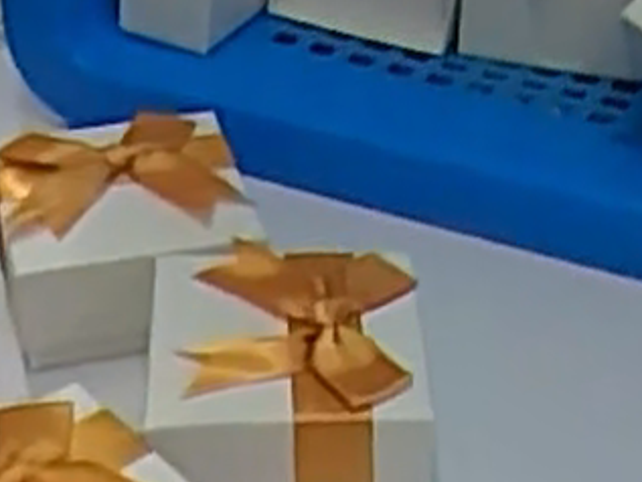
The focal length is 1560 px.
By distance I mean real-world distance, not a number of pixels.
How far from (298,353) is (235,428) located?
0.085ft

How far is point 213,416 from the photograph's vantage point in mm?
378

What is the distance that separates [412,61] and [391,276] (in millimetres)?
158

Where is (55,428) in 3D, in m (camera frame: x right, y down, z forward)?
(-0.061, 0.043, 0.368)

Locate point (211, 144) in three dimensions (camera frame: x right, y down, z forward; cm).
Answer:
(-3.3, -2.9, 47.5)

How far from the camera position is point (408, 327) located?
41.2 centimetres

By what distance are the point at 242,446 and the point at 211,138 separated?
4.95 inches

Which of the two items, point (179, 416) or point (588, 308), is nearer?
point (179, 416)

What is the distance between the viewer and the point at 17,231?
0.44 meters

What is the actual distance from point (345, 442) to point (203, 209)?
0.313 feet

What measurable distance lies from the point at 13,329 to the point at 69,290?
2.4cm

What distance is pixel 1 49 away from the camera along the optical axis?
59.0cm

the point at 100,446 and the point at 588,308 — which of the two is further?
the point at 588,308

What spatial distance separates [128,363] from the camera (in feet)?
1.49

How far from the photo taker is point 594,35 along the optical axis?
0.55 m

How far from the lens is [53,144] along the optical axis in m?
0.46

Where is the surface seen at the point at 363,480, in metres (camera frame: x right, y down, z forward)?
(0.010, 0.059, 0.384)

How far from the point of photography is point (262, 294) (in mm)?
413

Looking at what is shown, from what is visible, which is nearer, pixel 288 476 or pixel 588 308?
pixel 288 476

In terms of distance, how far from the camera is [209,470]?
15.05 inches
